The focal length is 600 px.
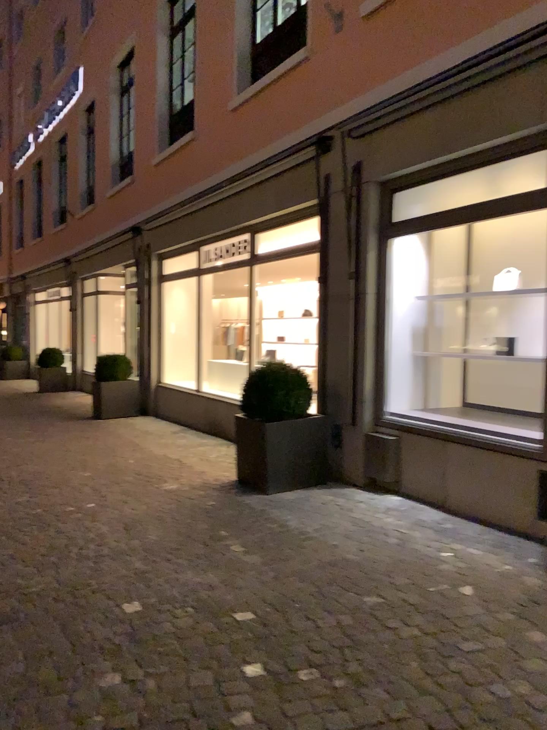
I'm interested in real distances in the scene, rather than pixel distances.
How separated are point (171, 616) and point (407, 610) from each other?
3.62ft

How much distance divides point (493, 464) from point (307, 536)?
134cm

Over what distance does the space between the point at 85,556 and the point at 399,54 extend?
13.5 feet

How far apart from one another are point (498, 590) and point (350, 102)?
3691mm

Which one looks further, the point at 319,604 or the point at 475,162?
the point at 475,162

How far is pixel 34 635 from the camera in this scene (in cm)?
266

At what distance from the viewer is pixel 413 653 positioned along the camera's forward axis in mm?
2436

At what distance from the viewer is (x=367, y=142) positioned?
16.0 feet

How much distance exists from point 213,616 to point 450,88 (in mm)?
3552

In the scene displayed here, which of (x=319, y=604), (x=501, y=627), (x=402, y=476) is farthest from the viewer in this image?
(x=402, y=476)

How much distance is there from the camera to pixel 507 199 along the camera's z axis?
3934mm

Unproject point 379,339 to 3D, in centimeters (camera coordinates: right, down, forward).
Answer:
(88, -15, 497)

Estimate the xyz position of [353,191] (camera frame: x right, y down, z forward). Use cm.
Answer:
(66, -136, 495)

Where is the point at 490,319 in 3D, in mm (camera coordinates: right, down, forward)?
(1677, -290, 4652)

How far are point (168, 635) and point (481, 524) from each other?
2.38 meters

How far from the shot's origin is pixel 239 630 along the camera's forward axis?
2674 mm

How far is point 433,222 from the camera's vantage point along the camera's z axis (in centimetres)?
443

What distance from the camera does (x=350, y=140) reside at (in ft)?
16.2

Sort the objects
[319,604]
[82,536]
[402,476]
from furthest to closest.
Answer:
[402,476] > [82,536] > [319,604]

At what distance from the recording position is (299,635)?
2607 mm

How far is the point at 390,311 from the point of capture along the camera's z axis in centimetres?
491

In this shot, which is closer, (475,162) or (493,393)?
(475,162)

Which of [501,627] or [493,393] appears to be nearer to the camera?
[501,627]
